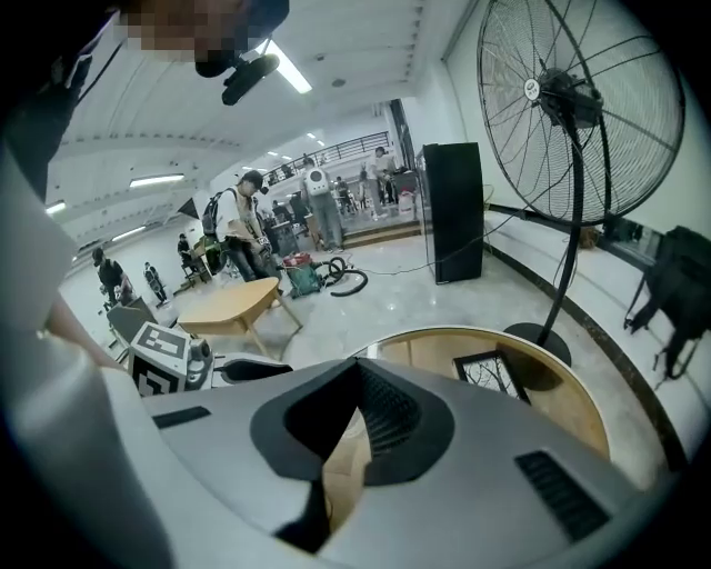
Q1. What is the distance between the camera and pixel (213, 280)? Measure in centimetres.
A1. 394

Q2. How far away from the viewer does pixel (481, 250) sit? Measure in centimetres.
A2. 117

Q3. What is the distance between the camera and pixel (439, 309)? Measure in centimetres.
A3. 112

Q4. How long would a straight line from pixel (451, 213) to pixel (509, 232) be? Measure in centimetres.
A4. 72

